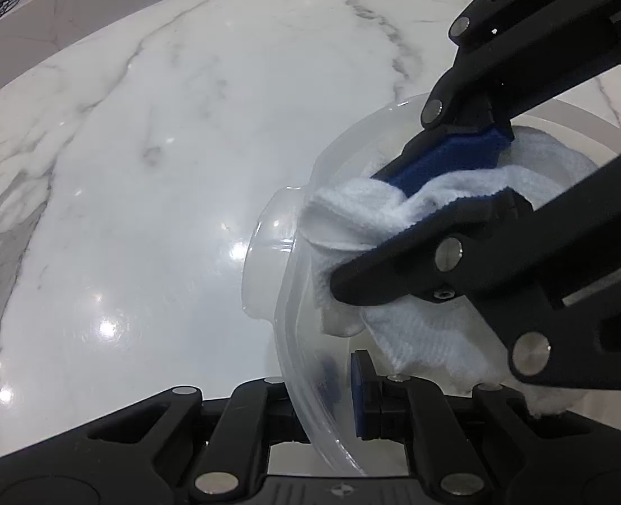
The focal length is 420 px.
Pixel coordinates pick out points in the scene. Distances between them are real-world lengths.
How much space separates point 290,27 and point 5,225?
273 millimetres

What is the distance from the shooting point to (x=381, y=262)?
0.311 feet

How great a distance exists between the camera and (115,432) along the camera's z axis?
0.243 ft

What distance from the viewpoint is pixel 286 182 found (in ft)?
0.726

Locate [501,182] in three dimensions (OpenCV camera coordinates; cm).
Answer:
(4.4, -1.6, 8.8)

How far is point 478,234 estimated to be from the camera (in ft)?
0.254

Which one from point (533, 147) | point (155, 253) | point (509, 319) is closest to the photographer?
point (509, 319)

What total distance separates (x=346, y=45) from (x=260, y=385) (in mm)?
277

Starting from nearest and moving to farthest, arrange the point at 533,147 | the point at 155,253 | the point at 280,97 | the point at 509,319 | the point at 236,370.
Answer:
1. the point at 509,319
2. the point at 533,147
3. the point at 236,370
4. the point at 155,253
5. the point at 280,97

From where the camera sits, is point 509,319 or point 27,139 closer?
point 509,319

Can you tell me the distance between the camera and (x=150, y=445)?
0.068m

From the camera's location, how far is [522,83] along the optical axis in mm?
82

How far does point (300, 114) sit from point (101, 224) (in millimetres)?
137

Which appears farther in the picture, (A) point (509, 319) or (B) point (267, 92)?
(B) point (267, 92)

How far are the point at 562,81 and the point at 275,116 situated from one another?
197 mm

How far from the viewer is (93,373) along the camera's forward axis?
0.558 feet

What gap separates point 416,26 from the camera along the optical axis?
12.35 inches

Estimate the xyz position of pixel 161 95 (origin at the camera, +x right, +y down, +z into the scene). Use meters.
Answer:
(-0.111, -0.116, 0.281)

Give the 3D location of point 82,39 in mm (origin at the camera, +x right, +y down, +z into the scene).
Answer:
(-256, -235, 369)

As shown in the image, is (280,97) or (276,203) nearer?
(276,203)

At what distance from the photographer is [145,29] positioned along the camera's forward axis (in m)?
0.354

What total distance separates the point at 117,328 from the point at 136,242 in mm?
49

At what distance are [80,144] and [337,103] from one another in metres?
0.184
